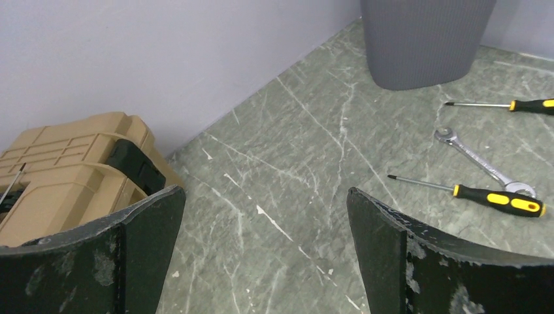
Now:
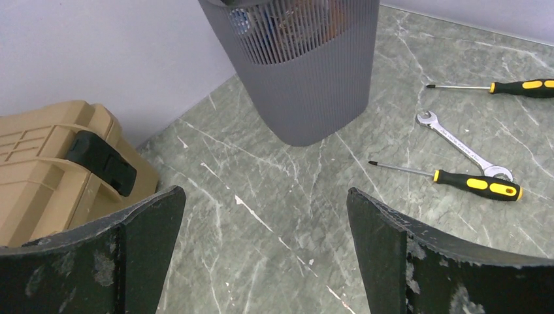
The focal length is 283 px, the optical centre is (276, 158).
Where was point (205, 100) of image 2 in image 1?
[229, 115]
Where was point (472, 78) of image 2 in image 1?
[491, 96]
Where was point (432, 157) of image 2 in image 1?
[451, 172]
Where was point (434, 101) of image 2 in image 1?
[453, 118]
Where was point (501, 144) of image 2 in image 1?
[522, 160]
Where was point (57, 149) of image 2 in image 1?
[100, 155]
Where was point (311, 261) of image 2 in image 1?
[330, 271]
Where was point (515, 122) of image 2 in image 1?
[536, 139]
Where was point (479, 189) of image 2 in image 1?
[500, 204]
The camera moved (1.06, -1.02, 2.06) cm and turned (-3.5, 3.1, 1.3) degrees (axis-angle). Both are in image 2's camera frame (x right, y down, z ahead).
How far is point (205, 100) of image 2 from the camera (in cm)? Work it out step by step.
Same point in image 1: (229, 115)
Lens distortion: small
With the camera's turn undone = (229, 115) rotated by (3.5, -3.1, -1.3) degrees = (211, 98)
Parallax in x = 211 - 205 = 6 px, too small to triangulate
Depth ≈ 67.1 cm
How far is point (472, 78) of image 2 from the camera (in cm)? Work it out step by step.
Same point in image 1: (491, 96)
Lens distortion: small
With the camera's turn undone = (491, 96) rotated by (3.5, -3.1, -1.3) degrees = (469, 76)
Parallax in x = 469 - 472 = -3 px, too small to triangulate
Depth ≈ 52.1 cm
